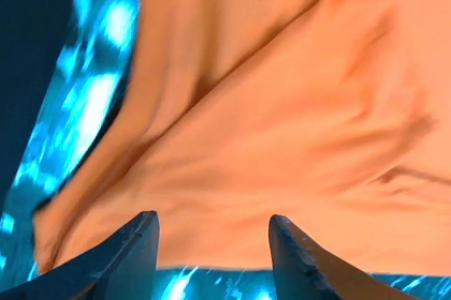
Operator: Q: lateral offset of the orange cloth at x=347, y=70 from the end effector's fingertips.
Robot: right 3.3 inches
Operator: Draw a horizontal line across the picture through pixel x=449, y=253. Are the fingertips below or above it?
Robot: above
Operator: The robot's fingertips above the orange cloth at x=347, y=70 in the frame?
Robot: no
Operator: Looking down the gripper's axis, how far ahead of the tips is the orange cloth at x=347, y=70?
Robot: 5.6 inches
